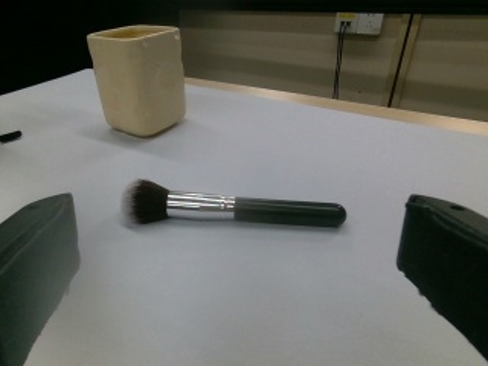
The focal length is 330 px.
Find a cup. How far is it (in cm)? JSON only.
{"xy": [134, 51], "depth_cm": 32.6}
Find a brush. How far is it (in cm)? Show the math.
Position in the image: (154, 203)
Edge pixels: (124, 201), (339, 205)
Apparent span = √((339 - 124)² + (205 - 201)²) = 215 px
Real span ≈ 15.7 cm
Distance from the camera = focal length × real span / apparent span = 330 × 15.7 / 215 = 24.1 cm
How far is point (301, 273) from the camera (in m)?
0.21
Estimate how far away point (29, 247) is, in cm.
6.5
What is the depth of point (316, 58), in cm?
142.4
